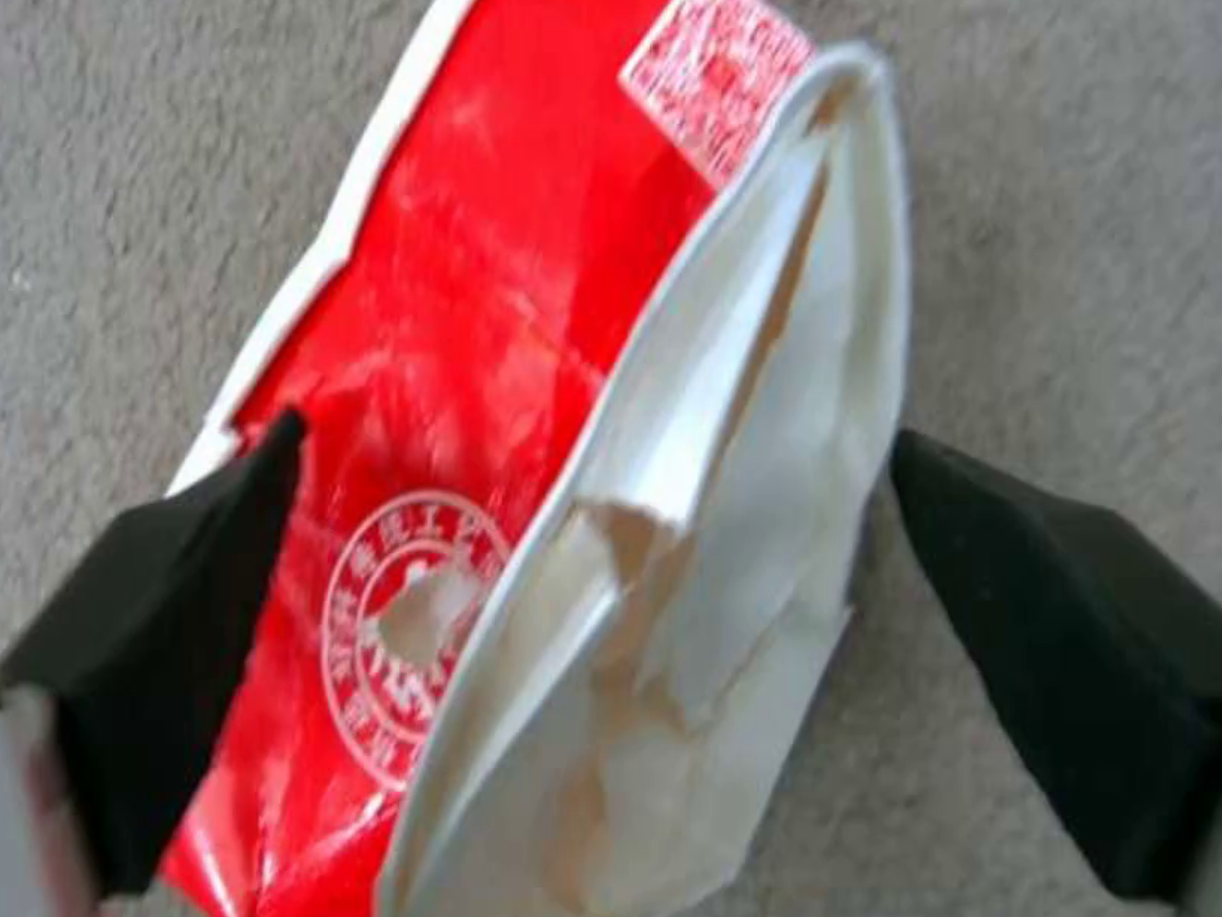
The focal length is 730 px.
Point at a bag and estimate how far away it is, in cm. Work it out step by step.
Pixel: (559, 181)
Edge pixels: (245, 348), (842, 604)
Apparent span = √((842 − 245)² + (604 − 348)²) = 650 px
True span ≈ 10.7 cm
Depth = focal length × true span ÷ apparent span = 730 × 10.7 ÷ 650 = 12.0 cm
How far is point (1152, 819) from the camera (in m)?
0.072
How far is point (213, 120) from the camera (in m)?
0.160
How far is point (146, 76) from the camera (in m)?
0.163
